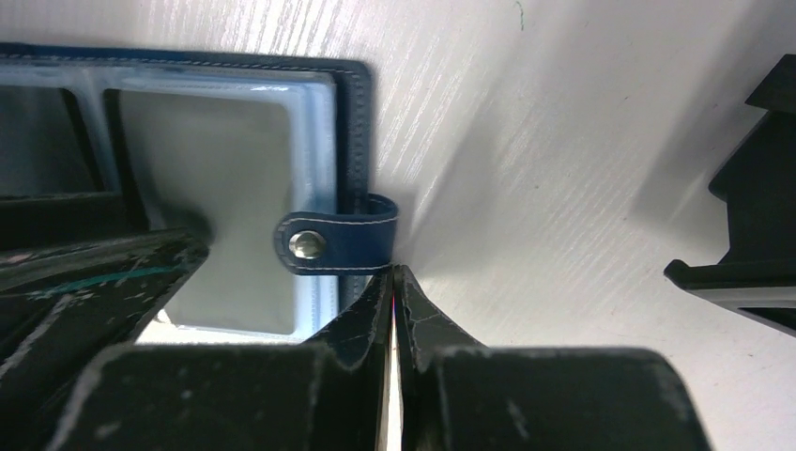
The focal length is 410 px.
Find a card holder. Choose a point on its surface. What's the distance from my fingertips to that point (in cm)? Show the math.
Where the fingertips would meet: pixel (391, 272), depth: about 15.0 cm
Card holder: pixel (224, 136), depth: about 12.7 cm
Forward = object depth - fingertip depth = 12.7 - 15.0 = -2.3 cm
Right of the fingertips: about -5.2 cm
Down from the fingertips: about -4.5 cm
Distance = sqrt(forward^2 + right^2 + down^2) = sqrt((-2.3)^2 + (-5.2)^2 + (-4.5)^2) = 7.3 cm
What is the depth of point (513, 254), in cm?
14.5
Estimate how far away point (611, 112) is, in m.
0.122
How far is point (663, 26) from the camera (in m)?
0.111
